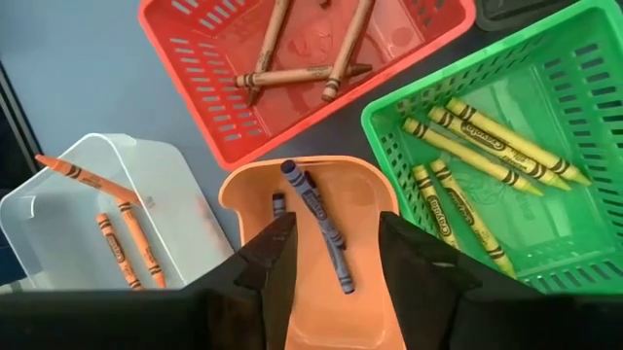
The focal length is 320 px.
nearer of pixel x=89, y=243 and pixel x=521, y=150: Pixel x=521, y=150
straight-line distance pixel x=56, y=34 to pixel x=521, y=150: 37.3 centimetres
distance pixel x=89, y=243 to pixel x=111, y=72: 14.8 centimetres
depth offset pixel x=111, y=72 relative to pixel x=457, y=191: 6.8 centimetres
